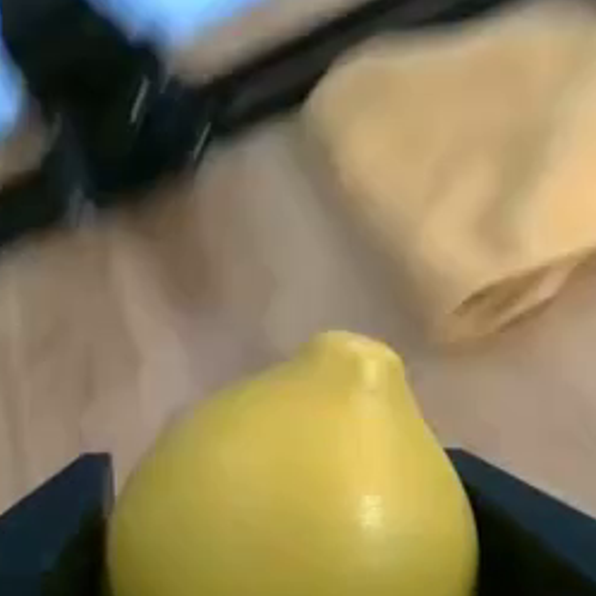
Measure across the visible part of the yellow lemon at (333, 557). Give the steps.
Physical size ≈ 4.0 cm
Endpoints: (108, 557), (475, 557)
Size in the image = 475 − 108 = 367 px
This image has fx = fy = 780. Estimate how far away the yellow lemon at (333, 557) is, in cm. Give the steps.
Distance from the camera = focal length × physical size / size in the image = 780 × 4.0 / 367 = 8.5 cm
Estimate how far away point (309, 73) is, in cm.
61.3
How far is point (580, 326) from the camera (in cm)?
41.5
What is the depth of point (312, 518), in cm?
7.8
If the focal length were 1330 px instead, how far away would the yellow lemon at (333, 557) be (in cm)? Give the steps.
Distance from the camera = focal length × physical size / size in the image = 1330 × 4.0 / 367 = 14.5 cm
